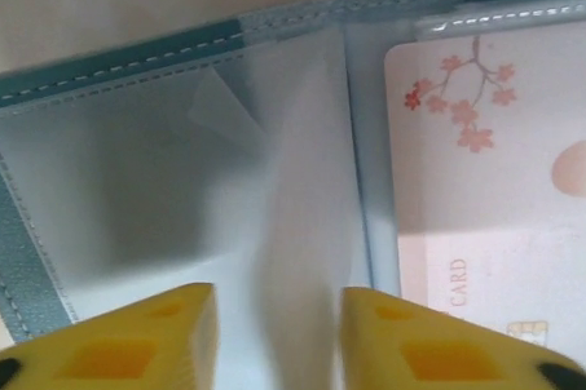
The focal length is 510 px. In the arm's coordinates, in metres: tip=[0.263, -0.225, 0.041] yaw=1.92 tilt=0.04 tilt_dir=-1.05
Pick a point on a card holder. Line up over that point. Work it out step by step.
Card holder: pixel (281, 158)
Going straight down, the gripper lands at: (284, 214)
Offset right in the picture ~ -0.001 m
Offset up in the picture ~ 0.025 m
Picture right, in the arm's axes = (cos(yaw), sin(yaw)) = (cos(1.92), sin(1.92)) = (-0.342, 0.940)
Picture up, in the arm's axes = (-sin(yaw), cos(yaw)) = (-0.940, -0.342)
Move = offset right * picture right + offset up * picture up = -0.001 * (-0.342, 0.940) + 0.025 * (-0.940, -0.342) = (-0.023, -0.009) m
New position = tip + move = (0.263, -0.225) + (-0.023, -0.009) = (0.240, -0.234) m
Length of the move = sqrt((-0.023)**2 + (-0.009)**2) = 0.025 m
Lined up already (within 0.02 m)? 0.025 >= 0.02, so no
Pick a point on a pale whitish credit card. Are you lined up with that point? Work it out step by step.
Pale whitish credit card: pixel (543, 140)
Going straight down, the gripper lands at: (284, 214)
Offset right in the picture ~ 0.048 m
Offset up in the picture ~ 0.029 m
Picture right, in the arm's axes = (cos(yaw), sin(yaw)) = (cos(1.92), sin(1.92)) = (-0.342, 0.940)
Picture up, in the arm's axes = (-sin(yaw), cos(yaw)) = (-0.940, -0.342)
Move = offset right * picture right + offset up * picture up = 0.048 * (-0.342, 0.940) + 0.029 * (-0.940, -0.342) = (-0.044, 0.035) m
New position = tip + move = (0.263, -0.225) + (-0.044, 0.035) = (0.219, -0.190) m
Length of the move = sqrt((-0.044)**2 + 0.035**2) = 0.056 m
Lined up (within 0.02 m)? 0.056 >= 0.02, so no
